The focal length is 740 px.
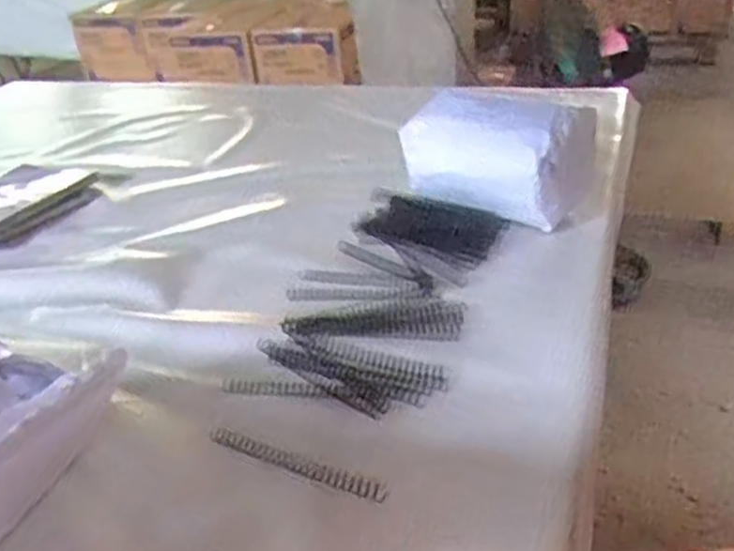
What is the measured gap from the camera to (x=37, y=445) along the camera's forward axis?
0.44 meters

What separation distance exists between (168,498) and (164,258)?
14.08 inches

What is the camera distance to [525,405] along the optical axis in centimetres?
57.4

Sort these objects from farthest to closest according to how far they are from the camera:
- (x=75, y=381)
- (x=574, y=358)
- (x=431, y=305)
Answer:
(x=431, y=305), (x=574, y=358), (x=75, y=381)

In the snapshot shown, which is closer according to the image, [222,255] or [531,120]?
[531,120]

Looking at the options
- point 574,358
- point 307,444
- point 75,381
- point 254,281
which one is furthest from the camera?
point 254,281

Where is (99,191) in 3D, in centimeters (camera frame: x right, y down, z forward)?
(-35.8, -11.2, 99.1)

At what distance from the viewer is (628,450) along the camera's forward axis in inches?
60.62

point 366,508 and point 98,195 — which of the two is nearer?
point 366,508

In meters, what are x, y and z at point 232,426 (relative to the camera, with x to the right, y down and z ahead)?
(-0.104, 0.116, 0.570)

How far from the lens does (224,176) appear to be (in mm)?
1012

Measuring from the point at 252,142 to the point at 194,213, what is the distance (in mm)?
277

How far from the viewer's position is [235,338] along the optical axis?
0.66m

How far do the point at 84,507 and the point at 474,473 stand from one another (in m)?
0.28

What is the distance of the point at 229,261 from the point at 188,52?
1480 mm

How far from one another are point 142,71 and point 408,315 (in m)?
1.92

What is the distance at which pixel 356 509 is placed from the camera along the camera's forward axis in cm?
49.9

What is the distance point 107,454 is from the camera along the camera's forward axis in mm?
571

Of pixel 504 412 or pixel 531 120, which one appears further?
pixel 531 120

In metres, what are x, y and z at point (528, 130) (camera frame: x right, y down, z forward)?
(0.161, -0.144, 0.733)

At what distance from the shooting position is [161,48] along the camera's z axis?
219.4 centimetres

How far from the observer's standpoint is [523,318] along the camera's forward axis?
2.176ft

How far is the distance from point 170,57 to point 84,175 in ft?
4.22
